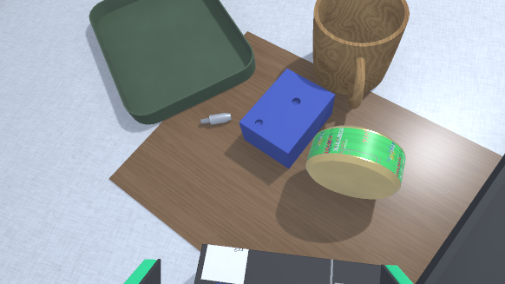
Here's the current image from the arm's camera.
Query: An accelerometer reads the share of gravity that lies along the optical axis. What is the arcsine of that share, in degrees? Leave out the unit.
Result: 61
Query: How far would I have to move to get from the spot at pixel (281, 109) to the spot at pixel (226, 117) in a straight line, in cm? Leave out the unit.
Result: 7.2
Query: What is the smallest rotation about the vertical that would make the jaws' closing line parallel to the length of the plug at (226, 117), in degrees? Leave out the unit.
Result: 10
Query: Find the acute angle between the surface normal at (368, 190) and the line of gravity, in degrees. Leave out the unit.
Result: 90
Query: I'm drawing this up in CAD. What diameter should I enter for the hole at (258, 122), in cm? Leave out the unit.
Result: 0.8
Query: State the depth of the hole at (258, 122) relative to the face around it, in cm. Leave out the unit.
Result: 0.4
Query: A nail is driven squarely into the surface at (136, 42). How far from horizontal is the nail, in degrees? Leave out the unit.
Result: 90
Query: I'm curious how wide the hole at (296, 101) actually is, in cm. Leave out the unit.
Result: 0.9
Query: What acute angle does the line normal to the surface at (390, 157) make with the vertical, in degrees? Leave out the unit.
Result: 35
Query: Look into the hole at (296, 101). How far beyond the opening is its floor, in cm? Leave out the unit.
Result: 0.4
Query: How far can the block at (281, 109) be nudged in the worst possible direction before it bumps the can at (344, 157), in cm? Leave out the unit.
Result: 1.3
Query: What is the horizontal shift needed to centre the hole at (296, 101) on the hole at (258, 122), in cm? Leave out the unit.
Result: 4.6
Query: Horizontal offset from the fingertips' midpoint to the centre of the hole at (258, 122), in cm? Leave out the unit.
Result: 16.7
